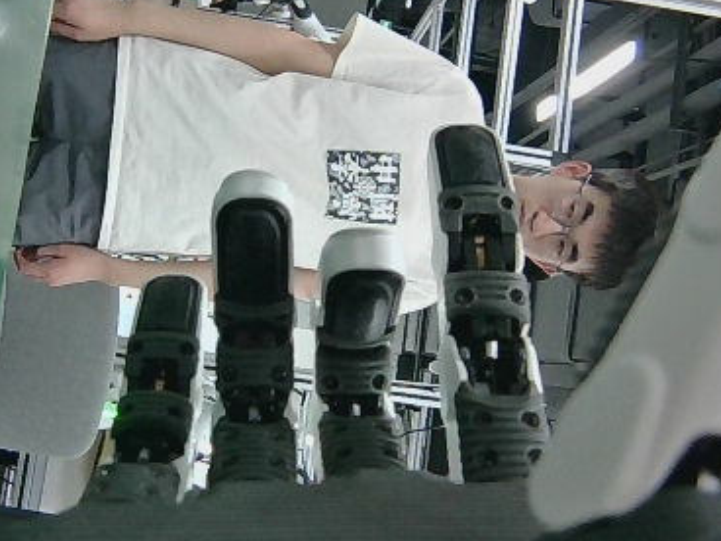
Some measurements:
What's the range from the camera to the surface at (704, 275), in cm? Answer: 8.8 cm
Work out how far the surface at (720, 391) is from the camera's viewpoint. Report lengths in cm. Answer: 8.5 cm
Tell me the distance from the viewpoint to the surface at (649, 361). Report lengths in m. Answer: 0.088 m
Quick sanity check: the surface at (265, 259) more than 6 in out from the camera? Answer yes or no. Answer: yes
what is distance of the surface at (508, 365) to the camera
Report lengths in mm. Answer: 195 mm
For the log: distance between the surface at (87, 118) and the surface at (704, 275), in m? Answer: 1.359 m
